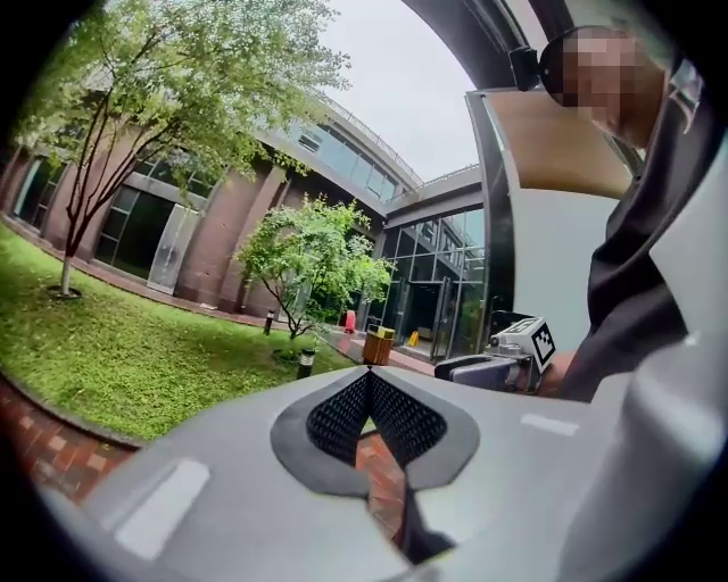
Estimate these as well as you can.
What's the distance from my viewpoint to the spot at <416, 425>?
6.9 cm.
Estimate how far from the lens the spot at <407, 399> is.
7.6 cm.
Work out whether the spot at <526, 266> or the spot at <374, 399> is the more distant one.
The spot at <526, 266>.
